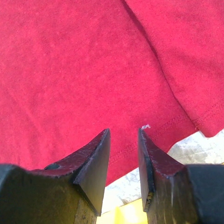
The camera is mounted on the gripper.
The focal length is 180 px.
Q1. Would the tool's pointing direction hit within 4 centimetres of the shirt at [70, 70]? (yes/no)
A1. no

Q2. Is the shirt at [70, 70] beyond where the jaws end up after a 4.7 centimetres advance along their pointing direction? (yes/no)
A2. yes

